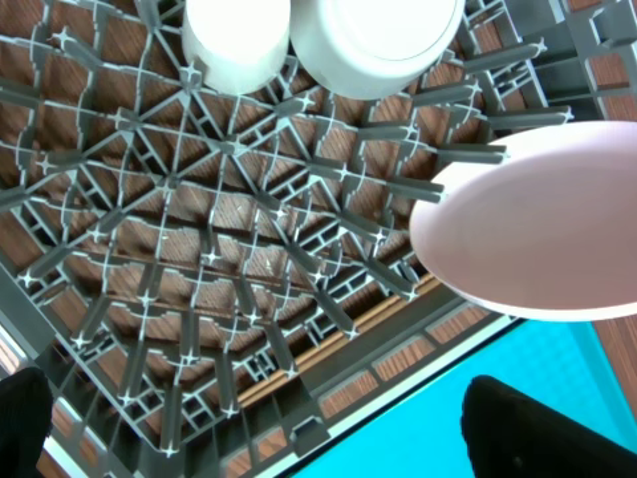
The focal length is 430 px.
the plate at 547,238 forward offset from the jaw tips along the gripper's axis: 18cm.
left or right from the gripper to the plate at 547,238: Right.
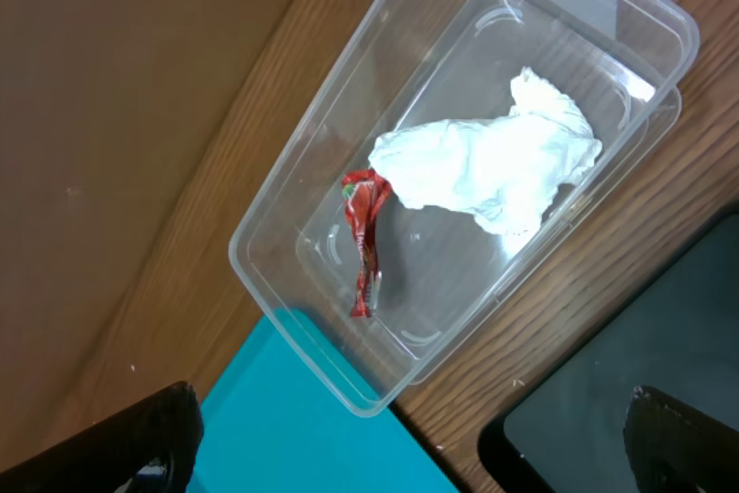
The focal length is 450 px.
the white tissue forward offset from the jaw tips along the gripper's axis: 26cm.
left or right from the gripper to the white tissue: Right.
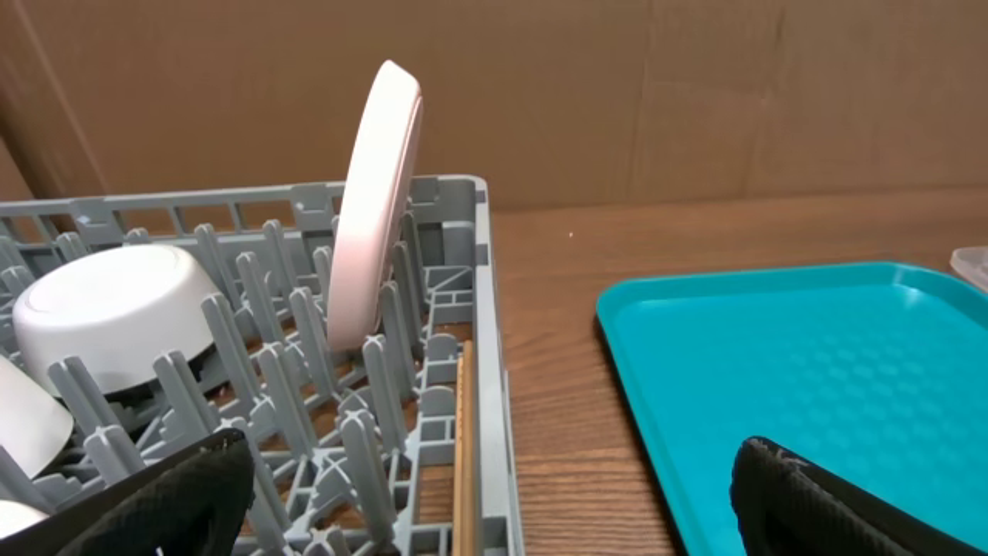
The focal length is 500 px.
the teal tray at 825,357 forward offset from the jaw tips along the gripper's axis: 22cm.
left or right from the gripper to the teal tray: Right.
